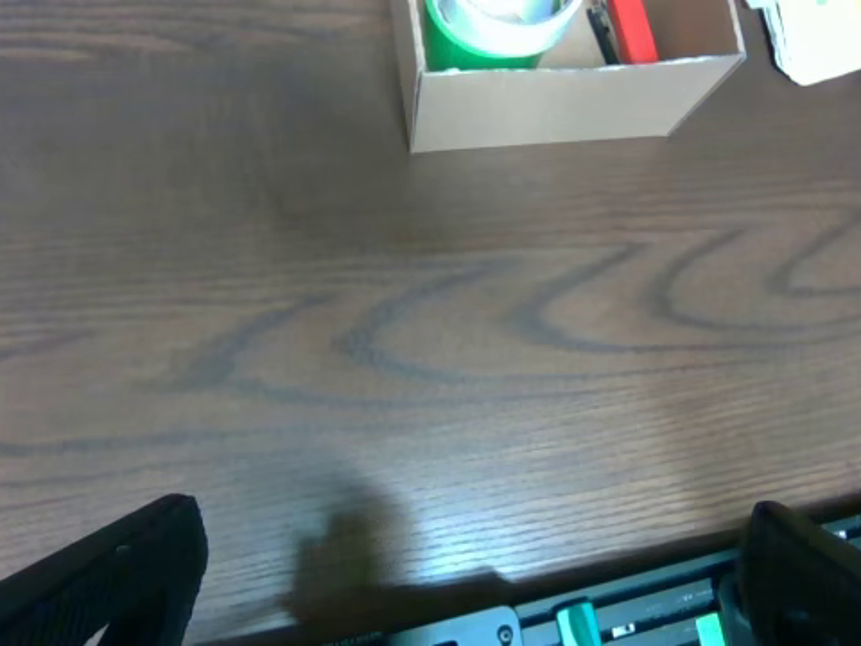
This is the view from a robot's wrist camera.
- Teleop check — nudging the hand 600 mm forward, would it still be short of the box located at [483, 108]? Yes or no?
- No
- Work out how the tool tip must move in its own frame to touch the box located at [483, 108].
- 8 mm right / 35 mm up / 294 mm forward
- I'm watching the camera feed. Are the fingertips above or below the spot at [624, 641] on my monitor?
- Above
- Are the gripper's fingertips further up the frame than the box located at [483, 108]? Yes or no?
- No
